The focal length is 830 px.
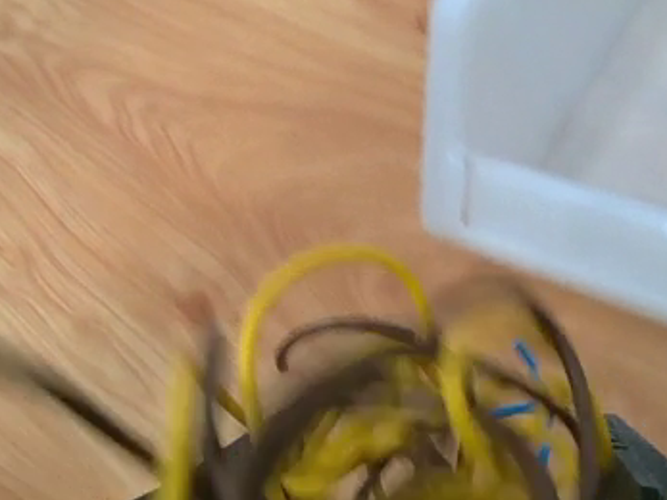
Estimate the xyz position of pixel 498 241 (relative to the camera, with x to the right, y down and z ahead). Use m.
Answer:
(0.047, -0.002, 0.230)

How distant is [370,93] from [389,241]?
0.230 feet

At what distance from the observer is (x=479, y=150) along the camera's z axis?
240 mm

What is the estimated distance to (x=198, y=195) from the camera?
343 millimetres

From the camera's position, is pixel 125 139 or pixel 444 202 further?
pixel 125 139

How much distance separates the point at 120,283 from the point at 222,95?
9.0 cm

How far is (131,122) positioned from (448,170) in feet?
0.632

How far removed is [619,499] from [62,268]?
0.947 feet

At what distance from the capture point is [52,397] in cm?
32.0

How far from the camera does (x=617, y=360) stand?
0.757 ft

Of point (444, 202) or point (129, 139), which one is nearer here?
point (444, 202)

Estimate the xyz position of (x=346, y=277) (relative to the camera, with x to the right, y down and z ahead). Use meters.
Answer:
(0.006, 0.010, 0.288)

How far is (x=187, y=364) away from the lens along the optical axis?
0.293 meters

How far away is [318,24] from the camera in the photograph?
0.364 m

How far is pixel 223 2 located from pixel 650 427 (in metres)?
0.277

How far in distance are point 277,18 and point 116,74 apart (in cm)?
8.2

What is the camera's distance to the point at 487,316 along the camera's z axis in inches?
10.00

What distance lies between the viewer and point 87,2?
1.462 ft

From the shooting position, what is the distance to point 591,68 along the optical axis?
0.278 metres

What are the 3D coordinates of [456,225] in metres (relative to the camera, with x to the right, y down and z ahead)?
(0.036, -0.007, 0.238)
